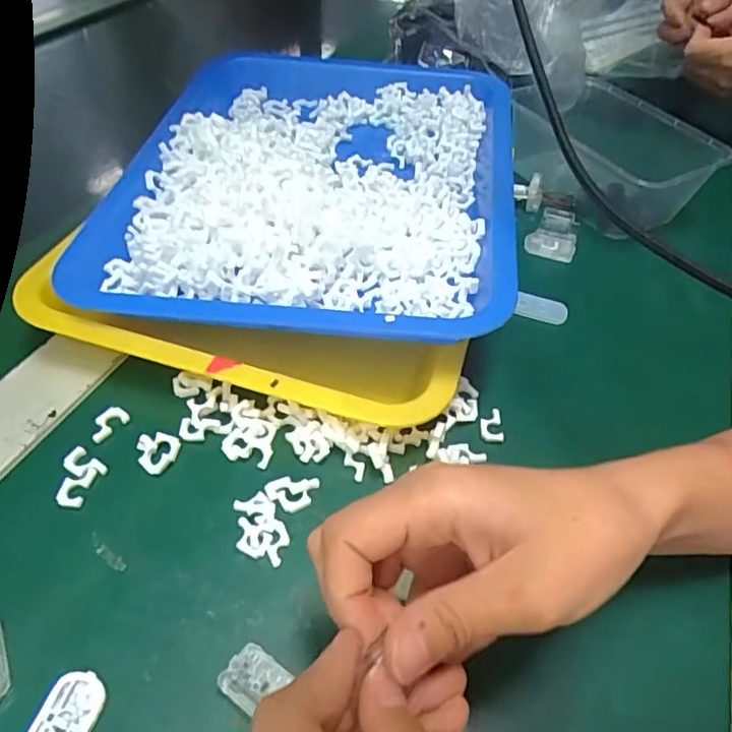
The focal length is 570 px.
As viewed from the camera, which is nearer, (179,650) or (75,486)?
(179,650)

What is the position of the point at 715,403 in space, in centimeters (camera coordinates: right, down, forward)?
(22.4, 2.4, 36.8)

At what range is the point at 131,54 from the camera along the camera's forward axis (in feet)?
3.551

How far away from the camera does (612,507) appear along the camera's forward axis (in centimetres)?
19.3

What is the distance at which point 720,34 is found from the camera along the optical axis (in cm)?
53.1

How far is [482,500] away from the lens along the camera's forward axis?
183 millimetres

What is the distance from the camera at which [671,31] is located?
1.884 ft

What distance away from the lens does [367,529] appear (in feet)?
0.608

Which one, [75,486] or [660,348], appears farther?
[660,348]

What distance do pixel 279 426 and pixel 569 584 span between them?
18.3 centimetres

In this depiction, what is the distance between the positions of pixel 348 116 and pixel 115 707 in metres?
0.438

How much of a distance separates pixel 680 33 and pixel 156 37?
3.079 ft

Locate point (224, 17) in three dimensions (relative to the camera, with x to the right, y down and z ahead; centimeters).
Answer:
(-28.2, -69.3, 114.0)

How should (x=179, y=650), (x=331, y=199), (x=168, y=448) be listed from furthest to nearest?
(x=331, y=199), (x=168, y=448), (x=179, y=650)

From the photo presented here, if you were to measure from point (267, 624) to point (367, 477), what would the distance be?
0.285ft

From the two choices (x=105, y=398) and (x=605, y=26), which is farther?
(x=605, y=26)

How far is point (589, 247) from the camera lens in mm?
440

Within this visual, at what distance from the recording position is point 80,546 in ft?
0.873

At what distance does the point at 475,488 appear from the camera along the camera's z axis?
0.185 m

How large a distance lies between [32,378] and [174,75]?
3.428 ft

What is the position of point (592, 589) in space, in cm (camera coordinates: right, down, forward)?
(7.1, 7.0, 17.9)

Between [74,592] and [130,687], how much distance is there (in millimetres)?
49

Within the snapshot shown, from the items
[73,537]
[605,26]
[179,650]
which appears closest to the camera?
[179,650]
